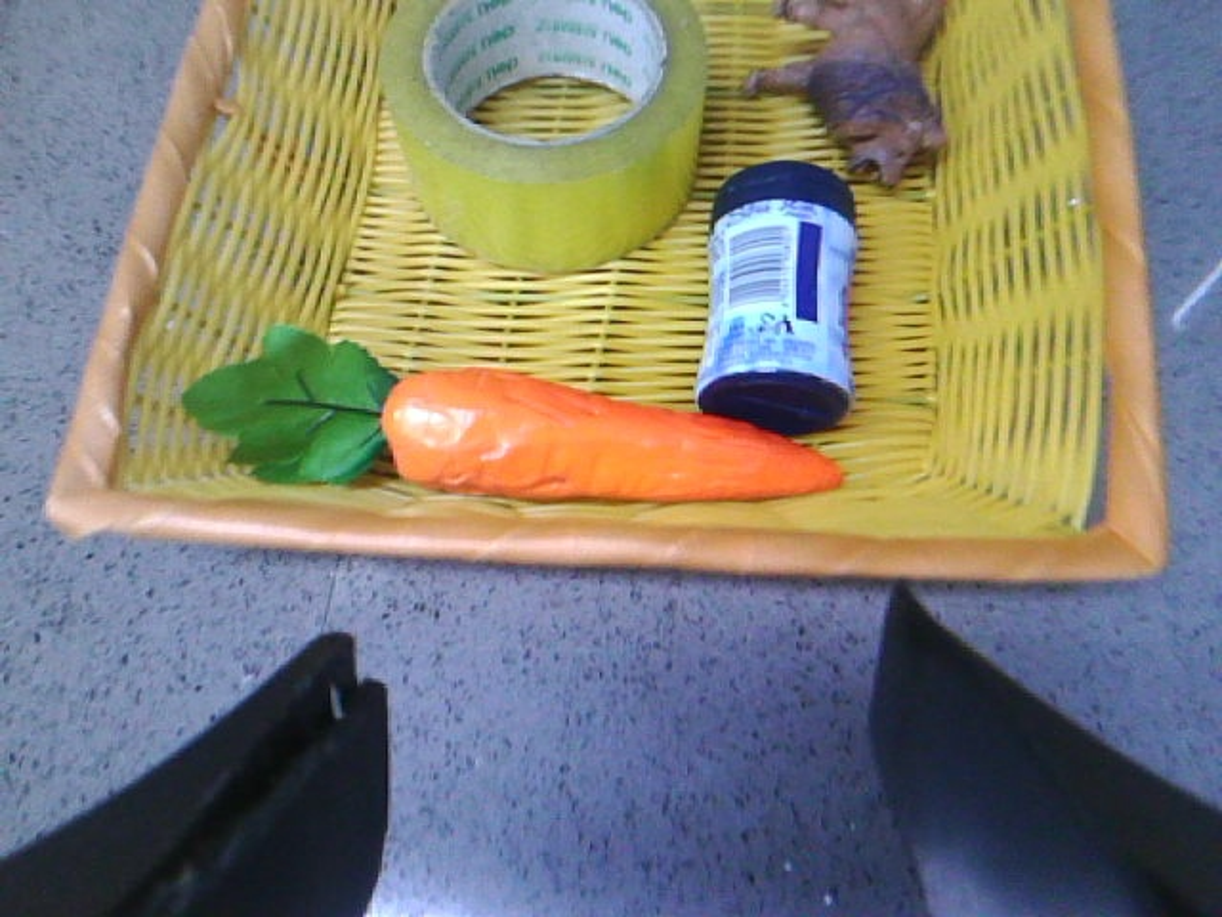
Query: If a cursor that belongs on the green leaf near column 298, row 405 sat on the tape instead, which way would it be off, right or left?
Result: right
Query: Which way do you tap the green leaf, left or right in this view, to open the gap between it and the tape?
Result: left
